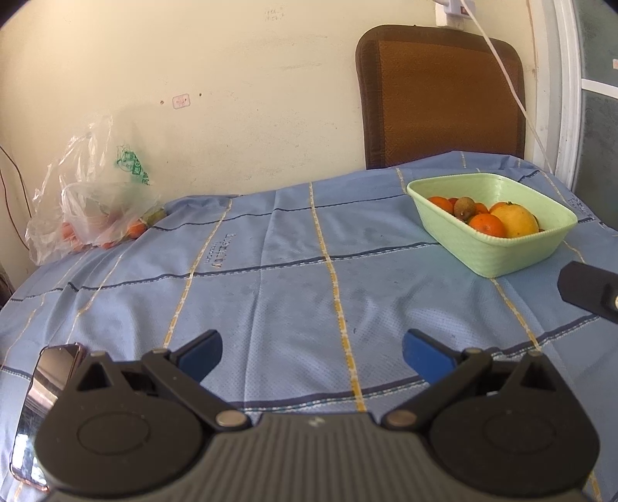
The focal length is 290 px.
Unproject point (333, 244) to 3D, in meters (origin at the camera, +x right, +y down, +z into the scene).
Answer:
(0.020, -0.024, 0.330)

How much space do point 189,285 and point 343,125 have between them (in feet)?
1.226

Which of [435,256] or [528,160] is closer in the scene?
[435,256]

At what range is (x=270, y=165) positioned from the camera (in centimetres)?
50.5

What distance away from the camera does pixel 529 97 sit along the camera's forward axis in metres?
0.425

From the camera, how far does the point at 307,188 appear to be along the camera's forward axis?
1.649 ft

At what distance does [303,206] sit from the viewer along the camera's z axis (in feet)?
1.485

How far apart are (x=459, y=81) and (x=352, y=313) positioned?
0.476 m

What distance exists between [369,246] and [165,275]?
245 millimetres

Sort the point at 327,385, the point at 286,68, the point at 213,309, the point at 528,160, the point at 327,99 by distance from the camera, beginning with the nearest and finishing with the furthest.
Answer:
the point at 327,385, the point at 213,309, the point at 286,68, the point at 327,99, the point at 528,160

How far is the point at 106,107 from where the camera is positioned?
0.385m

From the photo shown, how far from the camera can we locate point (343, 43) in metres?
0.382

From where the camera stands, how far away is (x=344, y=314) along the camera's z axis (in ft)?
0.771

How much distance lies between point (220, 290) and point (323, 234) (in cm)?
14.3

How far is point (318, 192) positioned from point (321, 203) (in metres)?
0.042

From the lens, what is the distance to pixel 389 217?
369 mm

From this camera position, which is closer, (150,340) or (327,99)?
(150,340)

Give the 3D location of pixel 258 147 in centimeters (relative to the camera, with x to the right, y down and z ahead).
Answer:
(-10.5, -21.4, 48.4)

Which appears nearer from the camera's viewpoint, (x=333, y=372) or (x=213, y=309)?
(x=333, y=372)

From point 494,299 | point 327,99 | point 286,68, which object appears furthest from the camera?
point 327,99

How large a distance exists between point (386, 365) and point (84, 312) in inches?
13.43

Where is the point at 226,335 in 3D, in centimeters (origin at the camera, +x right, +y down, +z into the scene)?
(-7.5, 5.8, 22.9)

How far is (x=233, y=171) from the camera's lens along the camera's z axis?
1.655 feet
